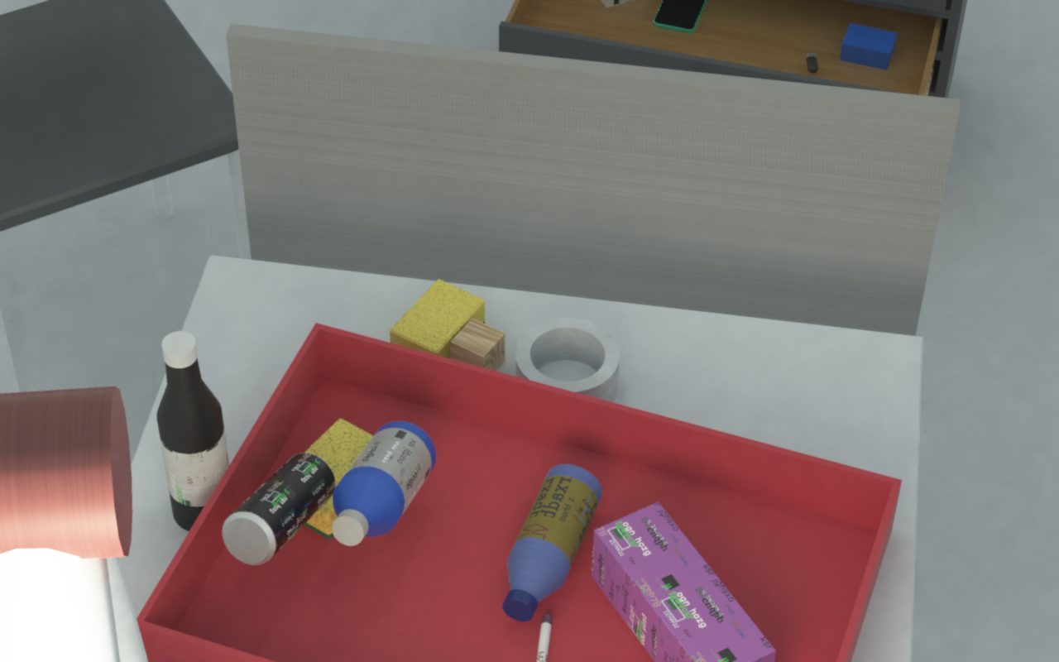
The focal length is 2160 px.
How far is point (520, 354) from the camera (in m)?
2.177
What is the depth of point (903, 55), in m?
3.400
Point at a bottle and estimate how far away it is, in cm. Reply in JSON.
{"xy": [189, 431], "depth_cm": 197.2}
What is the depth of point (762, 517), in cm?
208.9
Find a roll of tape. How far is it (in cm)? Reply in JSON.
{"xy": [572, 347], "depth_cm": 222.5}
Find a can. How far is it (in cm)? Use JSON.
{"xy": [279, 509], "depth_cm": 193.7}
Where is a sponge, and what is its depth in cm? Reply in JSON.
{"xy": [437, 319], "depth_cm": 222.5}
